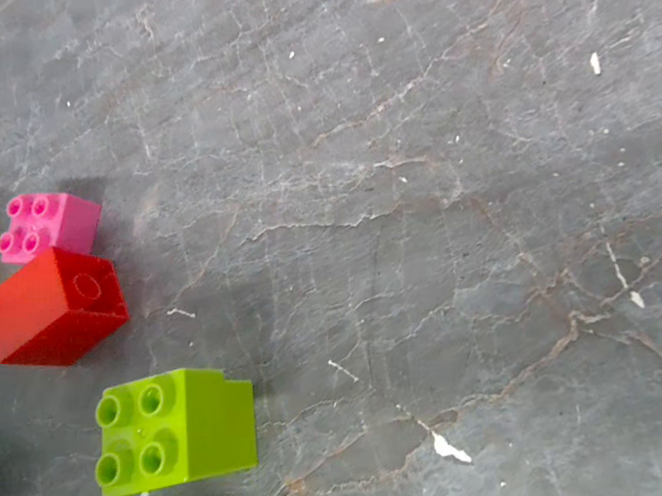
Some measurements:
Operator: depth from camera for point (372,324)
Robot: approximately 227 mm
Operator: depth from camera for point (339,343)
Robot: approximately 233 mm
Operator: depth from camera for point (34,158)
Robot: approximately 344 mm
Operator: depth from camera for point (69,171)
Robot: approximately 329 mm
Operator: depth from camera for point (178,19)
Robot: approximately 317 mm
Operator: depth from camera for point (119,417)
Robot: approximately 195 mm
